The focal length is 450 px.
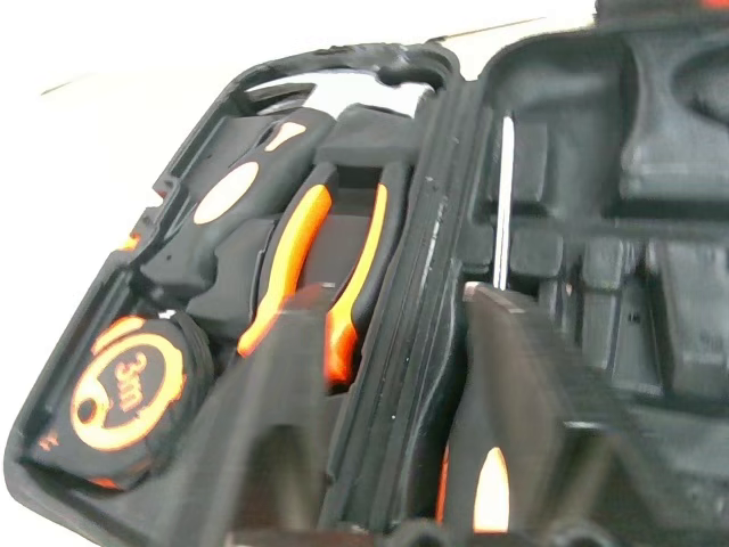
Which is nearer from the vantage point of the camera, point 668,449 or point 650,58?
point 668,449

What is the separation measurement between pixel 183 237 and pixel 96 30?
337mm

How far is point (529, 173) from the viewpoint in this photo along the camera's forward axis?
16.8 centimetres

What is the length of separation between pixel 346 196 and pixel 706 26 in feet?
0.52

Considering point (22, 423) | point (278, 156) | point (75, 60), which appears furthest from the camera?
point (75, 60)

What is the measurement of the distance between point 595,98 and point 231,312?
173mm

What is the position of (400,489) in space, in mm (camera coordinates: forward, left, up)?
(117, -9, -56)

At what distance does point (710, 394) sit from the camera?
117 millimetres

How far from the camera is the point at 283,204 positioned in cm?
19.5

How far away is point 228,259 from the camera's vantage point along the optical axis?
7.04 inches

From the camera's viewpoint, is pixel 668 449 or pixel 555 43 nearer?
pixel 668 449

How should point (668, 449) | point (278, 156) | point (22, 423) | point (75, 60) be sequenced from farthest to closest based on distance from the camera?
point (75, 60) > point (278, 156) > point (22, 423) > point (668, 449)

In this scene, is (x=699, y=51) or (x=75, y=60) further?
(x=75, y=60)

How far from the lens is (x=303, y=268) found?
178 millimetres

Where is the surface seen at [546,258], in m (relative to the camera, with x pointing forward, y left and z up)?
(0.145, -0.059, 0.006)

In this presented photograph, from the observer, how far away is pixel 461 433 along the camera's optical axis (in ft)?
0.42

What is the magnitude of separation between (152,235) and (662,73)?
220 millimetres

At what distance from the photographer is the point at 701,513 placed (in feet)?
0.29

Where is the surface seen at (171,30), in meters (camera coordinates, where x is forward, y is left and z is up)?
(0.358, 0.156, 0.200)

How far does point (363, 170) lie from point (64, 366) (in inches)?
5.53

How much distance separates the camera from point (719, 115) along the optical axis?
0.530 feet

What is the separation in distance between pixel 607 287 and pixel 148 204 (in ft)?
0.72

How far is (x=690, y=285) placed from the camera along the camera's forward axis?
13.1cm
